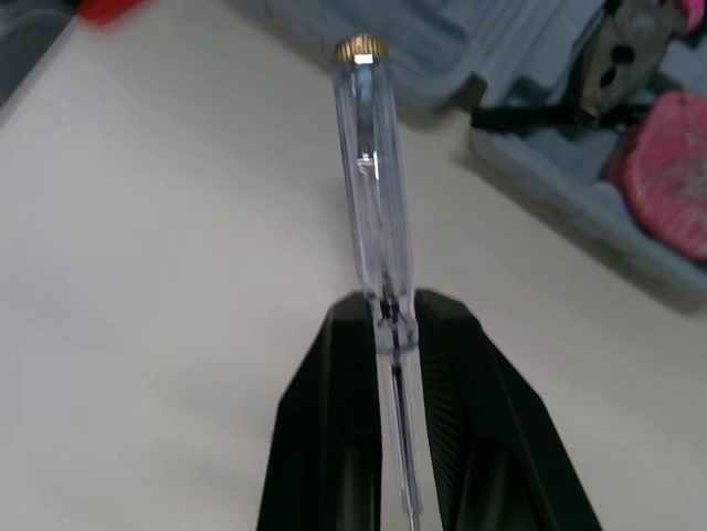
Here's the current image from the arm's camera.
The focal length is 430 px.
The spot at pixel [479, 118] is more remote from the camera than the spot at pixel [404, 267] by 46 mm.
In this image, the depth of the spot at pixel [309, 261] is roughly 153 mm.
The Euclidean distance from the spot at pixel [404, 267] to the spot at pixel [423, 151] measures 77 mm.
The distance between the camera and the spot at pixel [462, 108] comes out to 162 mm.
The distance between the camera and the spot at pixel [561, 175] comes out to 151 mm.
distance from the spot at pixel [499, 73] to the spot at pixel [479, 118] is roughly 26 mm
